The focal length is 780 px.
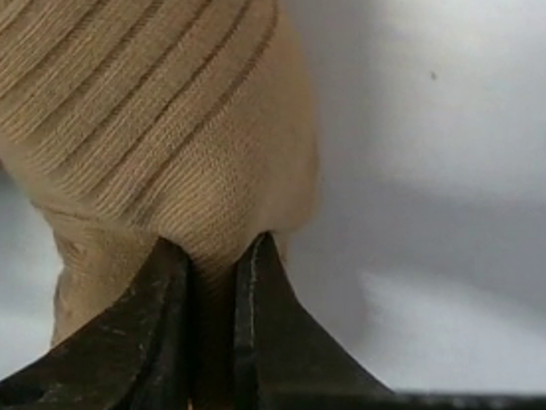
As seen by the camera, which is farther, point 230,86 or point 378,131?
point 378,131

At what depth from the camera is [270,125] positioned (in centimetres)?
12.7

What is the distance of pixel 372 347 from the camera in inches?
6.65

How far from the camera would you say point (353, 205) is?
0.157 meters

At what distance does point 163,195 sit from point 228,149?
0.013 meters

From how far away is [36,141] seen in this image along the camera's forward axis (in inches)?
4.72

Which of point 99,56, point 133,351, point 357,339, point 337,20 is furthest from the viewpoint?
point 357,339

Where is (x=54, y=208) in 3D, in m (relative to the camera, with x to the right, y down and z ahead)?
(-0.037, 0.001, 0.129)

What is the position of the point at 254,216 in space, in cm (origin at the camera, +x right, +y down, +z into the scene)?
(-0.3, 0.2, 12.8)

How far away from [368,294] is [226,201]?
0.052 m

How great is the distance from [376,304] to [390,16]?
60mm

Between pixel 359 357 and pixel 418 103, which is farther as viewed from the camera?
pixel 359 357

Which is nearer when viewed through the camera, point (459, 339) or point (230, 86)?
point (230, 86)

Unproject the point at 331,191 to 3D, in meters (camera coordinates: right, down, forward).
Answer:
(0.012, -0.003, 0.157)

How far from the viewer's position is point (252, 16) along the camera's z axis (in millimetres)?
122

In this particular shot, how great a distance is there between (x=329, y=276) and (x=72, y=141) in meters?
0.068

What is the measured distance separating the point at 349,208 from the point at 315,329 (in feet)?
0.203

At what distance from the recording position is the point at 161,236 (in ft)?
0.417

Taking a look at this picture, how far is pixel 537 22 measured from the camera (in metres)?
0.129

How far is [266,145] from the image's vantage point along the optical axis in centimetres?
12.6

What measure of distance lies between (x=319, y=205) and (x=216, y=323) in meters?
0.042

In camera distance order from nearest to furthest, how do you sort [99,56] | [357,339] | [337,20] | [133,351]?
[133,351], [99,56], [337,20], [357,339]

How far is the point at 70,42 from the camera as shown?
11.5cm
